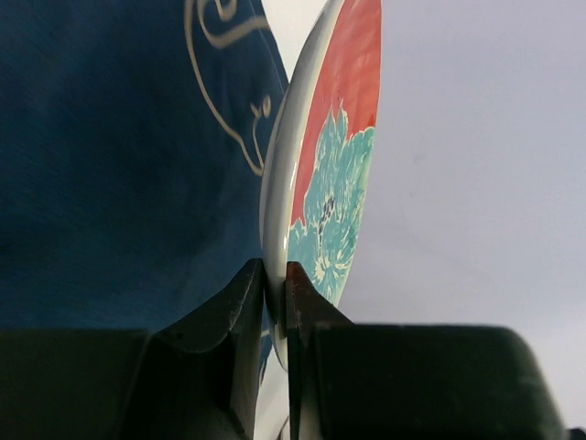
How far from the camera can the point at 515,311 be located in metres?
0.60

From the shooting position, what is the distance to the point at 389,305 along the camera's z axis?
67.7 cm

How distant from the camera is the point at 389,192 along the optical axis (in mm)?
625

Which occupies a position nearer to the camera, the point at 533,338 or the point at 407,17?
the point at 407,17

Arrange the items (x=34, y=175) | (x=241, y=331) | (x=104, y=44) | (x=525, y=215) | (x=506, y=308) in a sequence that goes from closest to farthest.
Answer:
(x=241, y=331) → (x=34, y=175) → (x=104, y=44) → (x=525, y=215) → (x=506, y=308)

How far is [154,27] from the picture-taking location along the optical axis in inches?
8.03

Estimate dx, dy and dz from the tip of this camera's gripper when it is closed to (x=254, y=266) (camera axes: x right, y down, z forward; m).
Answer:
(-0.007, -0.002, -0.019)

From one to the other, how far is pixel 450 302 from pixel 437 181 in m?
0.22

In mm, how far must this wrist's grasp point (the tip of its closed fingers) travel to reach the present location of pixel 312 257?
78

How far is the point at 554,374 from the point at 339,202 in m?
0.60

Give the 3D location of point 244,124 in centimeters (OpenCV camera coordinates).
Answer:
(-4.0, -9.1, 32.0)

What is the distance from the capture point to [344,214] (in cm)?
28.0

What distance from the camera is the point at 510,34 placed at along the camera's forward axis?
0.51m

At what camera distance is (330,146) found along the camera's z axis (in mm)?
208

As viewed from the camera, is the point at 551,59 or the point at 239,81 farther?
the point at 551,59

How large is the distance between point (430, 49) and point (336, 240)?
43.6 cm

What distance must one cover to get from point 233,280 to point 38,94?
0.12 metres

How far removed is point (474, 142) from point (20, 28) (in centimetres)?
58.0

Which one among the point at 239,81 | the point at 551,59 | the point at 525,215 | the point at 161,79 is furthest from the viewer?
the point at 525,215

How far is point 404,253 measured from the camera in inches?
25.29

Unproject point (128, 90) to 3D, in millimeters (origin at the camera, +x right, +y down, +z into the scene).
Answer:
(-88, -74, 193)

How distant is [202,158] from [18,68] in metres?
0.13

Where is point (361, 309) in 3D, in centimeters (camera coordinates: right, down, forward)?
(14.0, 16.3, 70.0)

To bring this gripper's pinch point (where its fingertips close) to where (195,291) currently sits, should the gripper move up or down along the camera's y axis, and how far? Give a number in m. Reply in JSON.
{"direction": "down", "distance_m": 0.035}

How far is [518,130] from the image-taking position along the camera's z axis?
0.53 m

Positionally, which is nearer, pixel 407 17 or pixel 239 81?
pixel 239 81

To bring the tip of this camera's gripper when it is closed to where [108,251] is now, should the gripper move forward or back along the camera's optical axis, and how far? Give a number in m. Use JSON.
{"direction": "forward", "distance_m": 0.047}
